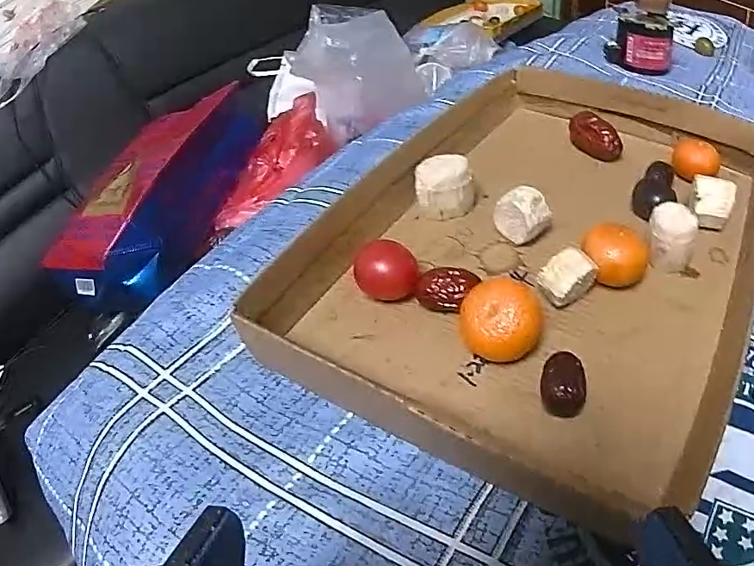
Operator: Treated as a south-up map, would the dark brown date at x=563, y=376 lie to the south of the tomato at x=386, y=266?
Robot: no
Operator: Suppose someone at the camera is told the tomato at x=386, y=266 is leftward of the dark brown date at x=563, y=376. Were they told the truth?
Robot: yes
Operator: Does the shallow cardboard tray at x=663, y=348 appear somewhere other than left of the photo's centre?
Robot: yes
Operator: If the wrist rolled 180 degrees so the camera is upside down, would the tomato at x=386, y=266 show up to the left or right of the dark brown date at x=563, y=376?
Robot: right
